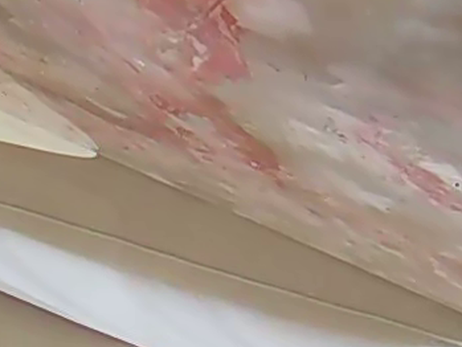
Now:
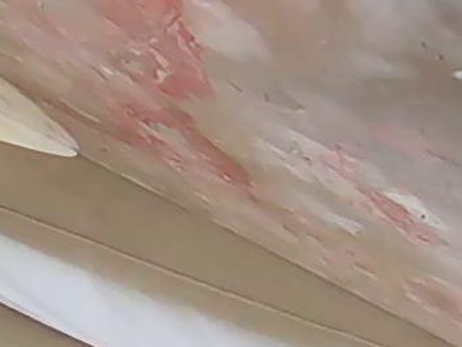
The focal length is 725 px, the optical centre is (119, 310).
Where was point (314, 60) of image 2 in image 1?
[358, 31]
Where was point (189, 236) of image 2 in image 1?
[212, 228]
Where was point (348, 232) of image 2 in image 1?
[378, 209]
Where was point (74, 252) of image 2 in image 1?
[99, 249]
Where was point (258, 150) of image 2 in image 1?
[291, 131]
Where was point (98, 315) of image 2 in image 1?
[126, 310]
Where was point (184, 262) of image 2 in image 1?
[208, 254]
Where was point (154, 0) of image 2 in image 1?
out of view
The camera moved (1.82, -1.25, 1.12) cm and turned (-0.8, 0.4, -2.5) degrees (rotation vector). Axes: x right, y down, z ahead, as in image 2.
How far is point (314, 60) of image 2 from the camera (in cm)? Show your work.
Match in image 1: (358, 31)
Lens distortion: small
With the camera's turn undone = (358, 31) rotated by (0.8, -0.4, 2.5) degrees = (366, 31)
Parallax in x = 366 - 314 = 52 px
Pixels from centre = 366 - 119 = 247 px
Depth = (focal length * move right - pixels from centre * move ahead) / parallax = (725 * 1.82 - 247 * 1.12) / 52 = (1319.5 - 276.64) / 52 = 1042.86 / 52 = 20.1 cm
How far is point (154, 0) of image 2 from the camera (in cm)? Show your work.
Match in image 1: out of view, so can't triangulate
Depth: about 23.0 cm
